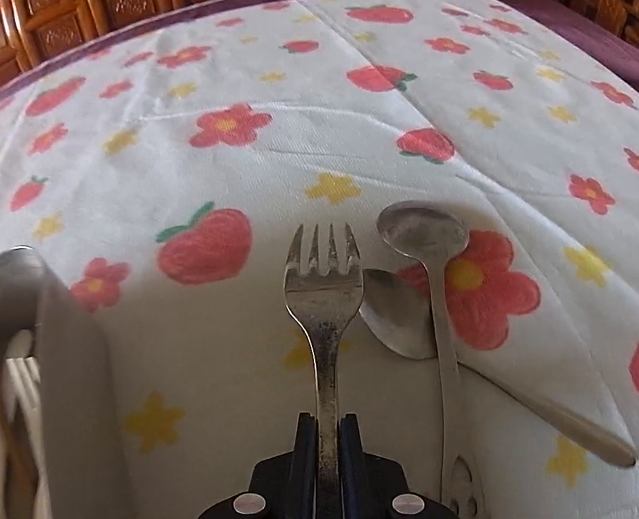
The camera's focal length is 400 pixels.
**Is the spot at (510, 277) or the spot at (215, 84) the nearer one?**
Of the spot at (510, 277) and the spot at (215, 84), nearest the camera position is the spot at (510, 277).

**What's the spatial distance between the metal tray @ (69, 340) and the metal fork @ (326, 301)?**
Measured in 3D, the distance from the metal tray @ (69, 340) to the metal fork @ (326, 301) is 9.5 centimeters.

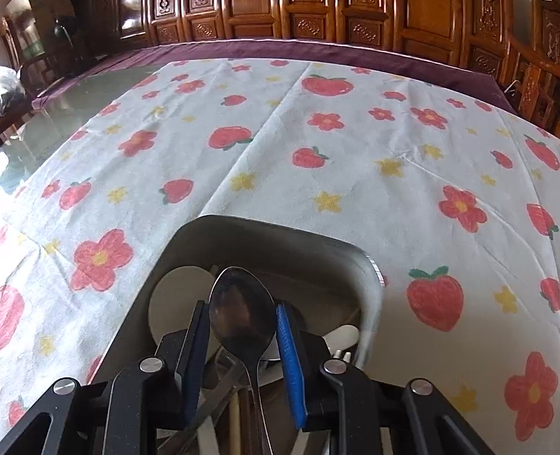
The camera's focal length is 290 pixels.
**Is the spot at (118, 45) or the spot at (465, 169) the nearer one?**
Of the spot at (118, 45) and the spot at (465, 169), nearest the camera position is the spot at (465, 169).

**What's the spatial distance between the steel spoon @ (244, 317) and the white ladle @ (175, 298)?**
Measured in 3D, the distance from the steel spoon @ (244, 317) to the white ladle @ (175, 298) is 5.9 centimeters.

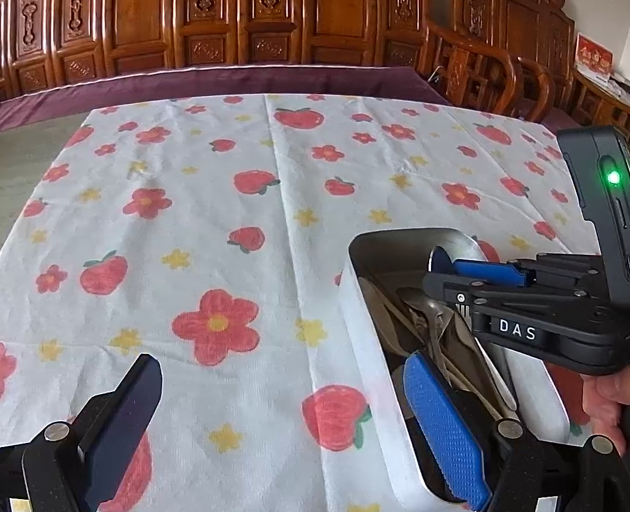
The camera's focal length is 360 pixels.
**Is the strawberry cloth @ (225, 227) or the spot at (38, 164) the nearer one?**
Of the strawberry cloth @ (225, 227) and the spot at (38, 164), nearest the camera position is the strawberry cloth @ (225, 227).

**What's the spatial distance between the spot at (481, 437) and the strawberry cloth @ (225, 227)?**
Measured in 3D, the distance from the spot at (481, 437) to the strawberry cloth @ (225, 227) is 31.5 centimeters.

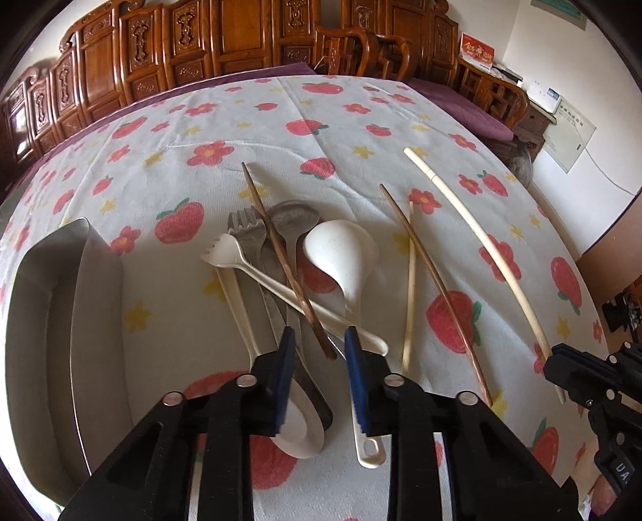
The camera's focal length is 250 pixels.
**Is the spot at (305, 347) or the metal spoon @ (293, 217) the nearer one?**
Of the spot at (305, 347) and the metal spoon @ (293, 217), nearest the camera position is the spot at (305, 347).

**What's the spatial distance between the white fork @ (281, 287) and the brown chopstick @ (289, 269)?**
Measured in 3D, the distance from the white fork @ (281, 287) to the brown chopstick @ (289, 269) is 1.9 centimeters.

